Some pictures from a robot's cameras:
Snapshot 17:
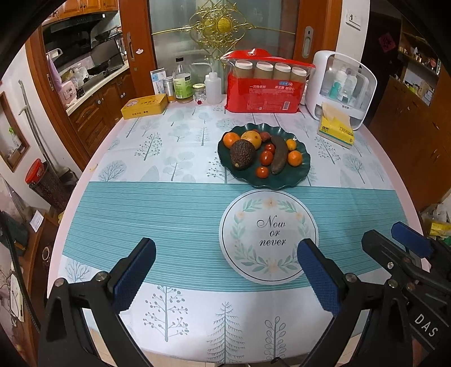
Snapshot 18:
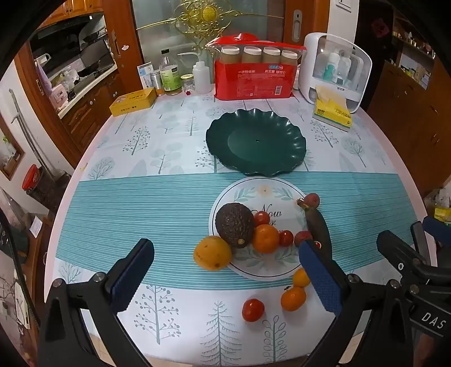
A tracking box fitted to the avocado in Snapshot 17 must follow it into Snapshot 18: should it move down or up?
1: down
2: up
1
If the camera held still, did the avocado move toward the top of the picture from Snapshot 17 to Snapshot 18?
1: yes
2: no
2
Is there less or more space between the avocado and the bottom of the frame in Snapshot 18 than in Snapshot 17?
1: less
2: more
1
